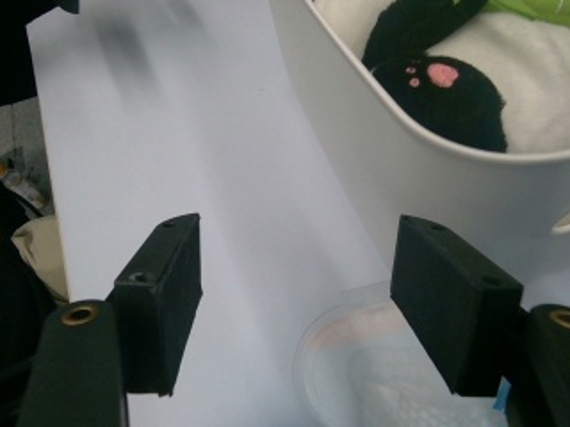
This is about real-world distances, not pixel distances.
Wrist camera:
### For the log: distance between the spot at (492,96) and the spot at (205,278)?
Roughly 19.8 centimeters.

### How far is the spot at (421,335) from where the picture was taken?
The camera is 9.0 centimeters from the spot at (421,335).

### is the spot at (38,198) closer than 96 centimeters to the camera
Nope.

